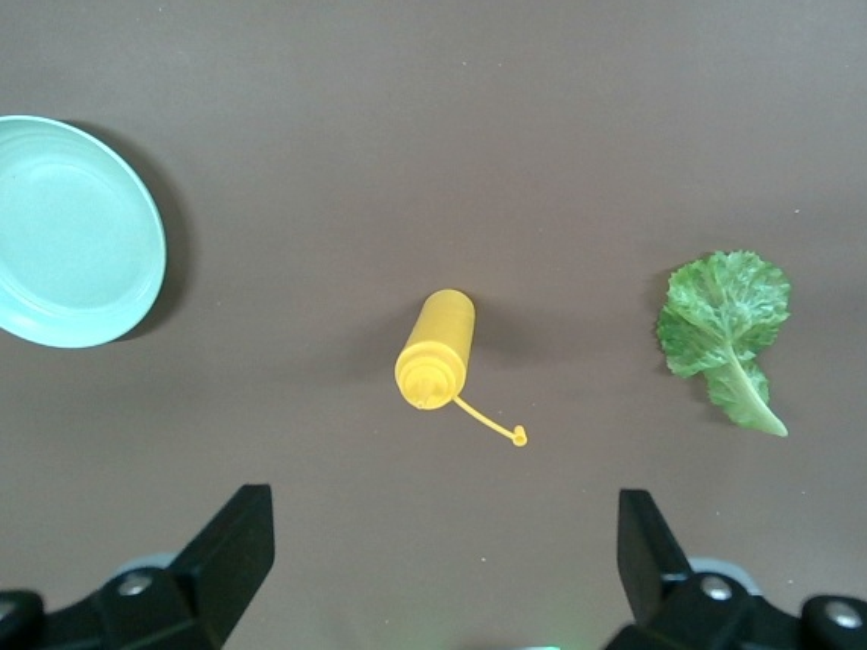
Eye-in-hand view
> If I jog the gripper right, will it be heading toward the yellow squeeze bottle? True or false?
false
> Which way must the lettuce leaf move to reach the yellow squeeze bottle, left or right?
left
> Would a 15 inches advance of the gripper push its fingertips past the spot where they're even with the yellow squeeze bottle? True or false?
true
